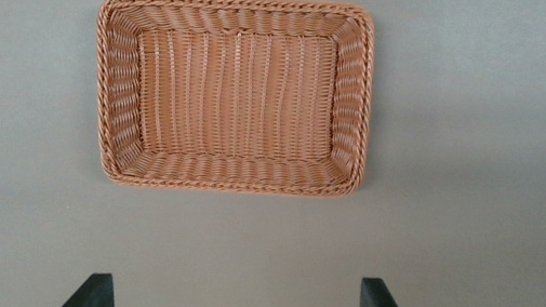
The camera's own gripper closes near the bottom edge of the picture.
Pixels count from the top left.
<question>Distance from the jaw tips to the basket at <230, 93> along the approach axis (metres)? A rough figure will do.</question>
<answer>0.43 m</answer>
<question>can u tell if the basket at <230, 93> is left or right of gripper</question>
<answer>Left</answer>
